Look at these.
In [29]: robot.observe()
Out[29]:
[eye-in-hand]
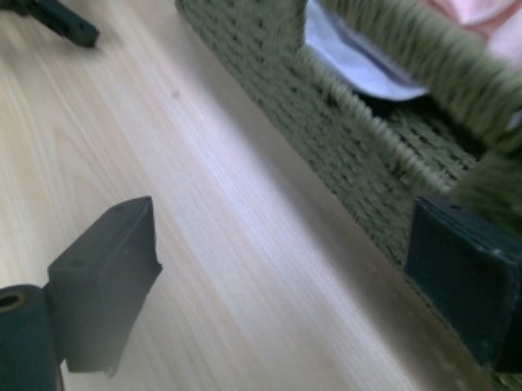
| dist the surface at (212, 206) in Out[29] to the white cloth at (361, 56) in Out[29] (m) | 0.12 |
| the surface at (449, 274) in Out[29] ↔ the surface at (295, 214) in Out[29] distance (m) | 0.12 |
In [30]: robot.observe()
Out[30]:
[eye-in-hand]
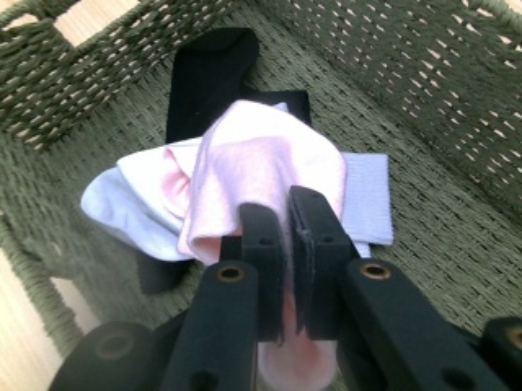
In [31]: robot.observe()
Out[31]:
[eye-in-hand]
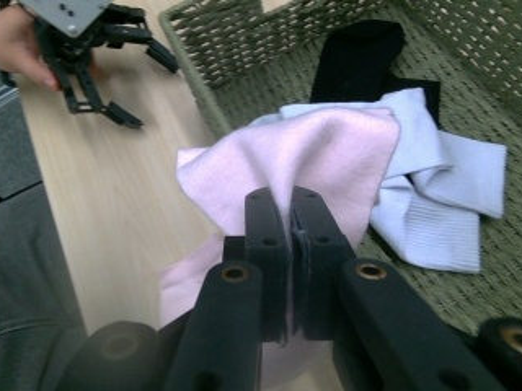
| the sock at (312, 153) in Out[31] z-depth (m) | 0.13 |
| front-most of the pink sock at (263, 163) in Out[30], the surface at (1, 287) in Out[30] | pink sock at (263, 163) in Out[30] |
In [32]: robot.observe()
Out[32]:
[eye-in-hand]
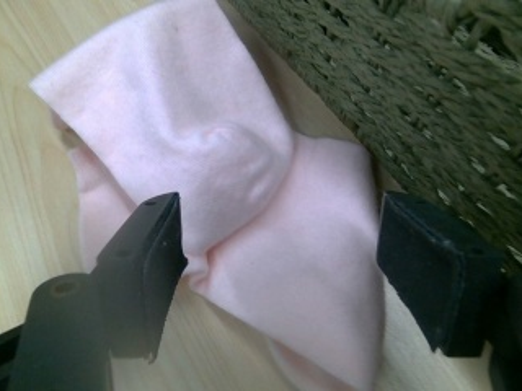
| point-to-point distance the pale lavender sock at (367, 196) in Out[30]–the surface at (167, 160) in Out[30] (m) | 0.14 |
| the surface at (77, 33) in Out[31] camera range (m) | 0.29 |
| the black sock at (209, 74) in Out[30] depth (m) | 0.30 |
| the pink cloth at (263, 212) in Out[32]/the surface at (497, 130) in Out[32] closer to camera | surface at (497, 130) in Out[32] |
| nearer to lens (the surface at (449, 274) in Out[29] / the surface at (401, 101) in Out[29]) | surface at (449, 274) in Out[29] |
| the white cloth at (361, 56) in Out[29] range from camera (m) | 0.20 |
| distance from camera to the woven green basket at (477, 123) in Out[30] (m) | 0.23 |
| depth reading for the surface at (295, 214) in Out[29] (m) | 0.20 |
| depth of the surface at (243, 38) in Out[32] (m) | 0.18 |
